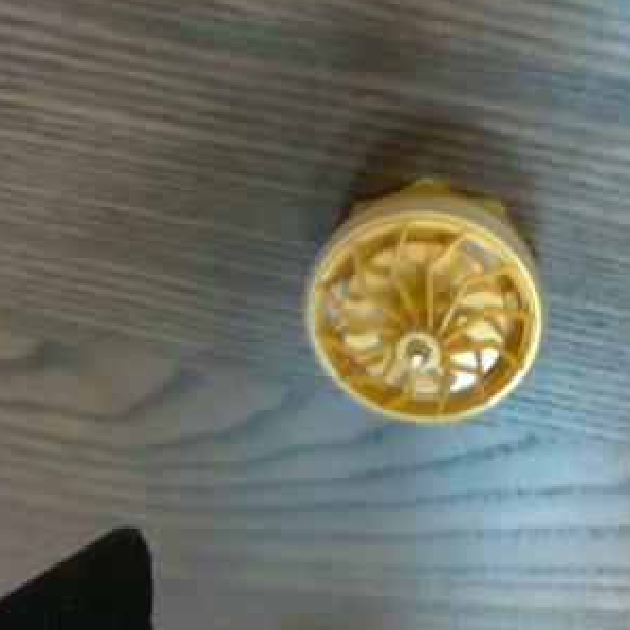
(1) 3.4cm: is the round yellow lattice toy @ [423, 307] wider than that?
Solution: Yes.
